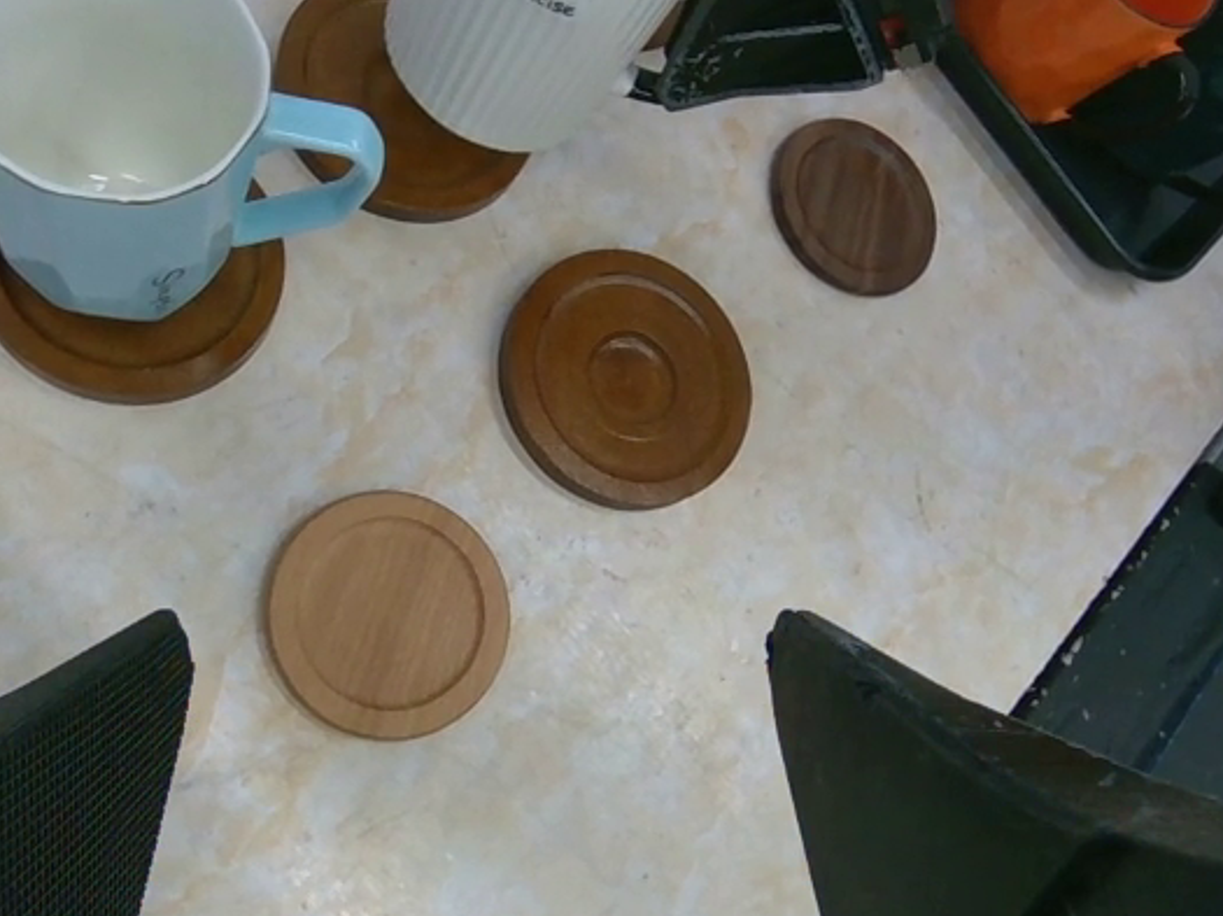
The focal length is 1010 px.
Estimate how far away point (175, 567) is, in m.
0.35
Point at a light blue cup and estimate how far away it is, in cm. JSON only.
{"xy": [94, 43], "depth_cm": 29.6}
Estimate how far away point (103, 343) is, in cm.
34.9
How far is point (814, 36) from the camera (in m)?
0.33
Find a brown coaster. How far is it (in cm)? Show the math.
Location: (623, 346)
Edges: (626, 252), (626, 506)
Apparent size = 506 - 252 = 254 px
Physical size ≈ 10.9 cm
Depth = focal length × physical size / apparent size = 1010 × 10.9 / 254 = 43.3 cm
